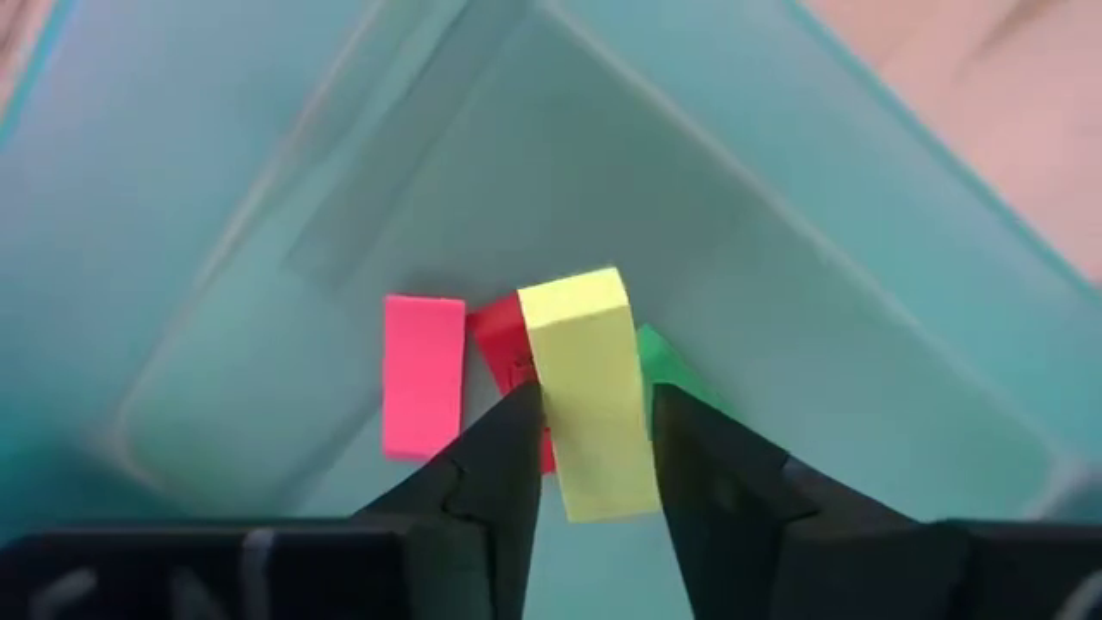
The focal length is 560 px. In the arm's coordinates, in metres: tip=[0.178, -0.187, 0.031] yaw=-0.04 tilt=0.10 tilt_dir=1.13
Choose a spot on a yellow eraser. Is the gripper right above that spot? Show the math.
Yellow eraser: at (579, 324)
Where the gripper would land: (606, 412)
Error right in the picture: about -0.006 m
Error up in the picture: about 0.020 m
Picture right, in the arm's axes = (cos(yaw), sin(yaw)) = (cos(-0.04), sin(-0.04)) = (0.999, -0.040)
Picture up, in the arm's axes = (-sin(yaw), cos(yaw)) = (0.040, 0.999)
Move = error right * picture right + error up * picture up = -0.006 * (0.999, -0.040) + 0.020 * (0.040, 0.999) = (-0.005, 0.020) m
New position = tip + move = (0.178, -0.187) + (-0.005, 0.020) = (0.173, -0.167) m
Distance to move = sqrt((-0.005)^2 + 0.020^2) = 0.021 m
Lined up (within 0.02 m)? 0.021 >= 0.02, so no
